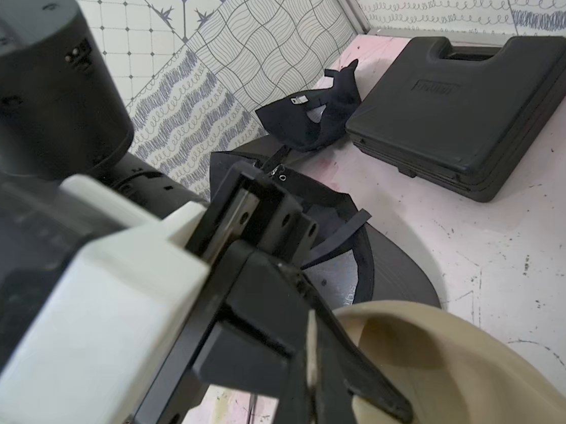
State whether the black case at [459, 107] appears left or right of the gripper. right
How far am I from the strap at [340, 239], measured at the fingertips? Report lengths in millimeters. 317 mm
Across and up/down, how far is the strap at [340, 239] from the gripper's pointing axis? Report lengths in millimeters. right by 37 mm; down by 160 mm
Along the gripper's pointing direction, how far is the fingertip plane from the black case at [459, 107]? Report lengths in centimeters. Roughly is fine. 33 cm
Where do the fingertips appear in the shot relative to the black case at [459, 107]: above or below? below
